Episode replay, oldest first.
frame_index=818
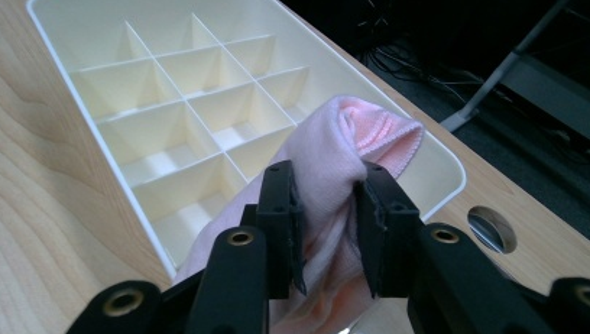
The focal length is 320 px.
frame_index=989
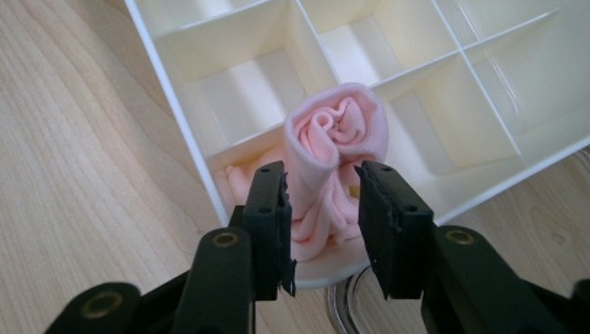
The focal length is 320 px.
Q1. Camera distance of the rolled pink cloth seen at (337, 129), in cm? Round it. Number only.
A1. 13

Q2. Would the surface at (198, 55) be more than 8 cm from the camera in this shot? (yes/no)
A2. Yes.

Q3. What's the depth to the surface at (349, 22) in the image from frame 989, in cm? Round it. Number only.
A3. 20

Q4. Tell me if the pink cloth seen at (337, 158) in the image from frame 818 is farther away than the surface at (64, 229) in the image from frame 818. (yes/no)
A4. No.

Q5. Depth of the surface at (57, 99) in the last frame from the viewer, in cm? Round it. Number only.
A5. 17

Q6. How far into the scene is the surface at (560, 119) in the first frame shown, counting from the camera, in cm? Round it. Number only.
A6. 129

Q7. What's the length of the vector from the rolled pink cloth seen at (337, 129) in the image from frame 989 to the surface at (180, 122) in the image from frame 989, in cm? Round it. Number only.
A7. 6

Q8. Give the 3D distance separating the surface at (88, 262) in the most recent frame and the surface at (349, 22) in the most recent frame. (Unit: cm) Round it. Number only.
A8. 20

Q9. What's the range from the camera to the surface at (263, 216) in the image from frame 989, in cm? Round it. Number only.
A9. 7

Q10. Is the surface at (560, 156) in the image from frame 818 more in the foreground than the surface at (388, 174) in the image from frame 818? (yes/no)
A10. No.

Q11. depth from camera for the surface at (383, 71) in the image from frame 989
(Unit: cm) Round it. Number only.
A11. 20

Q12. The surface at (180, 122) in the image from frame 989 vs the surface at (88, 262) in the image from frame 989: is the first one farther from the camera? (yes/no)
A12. No.

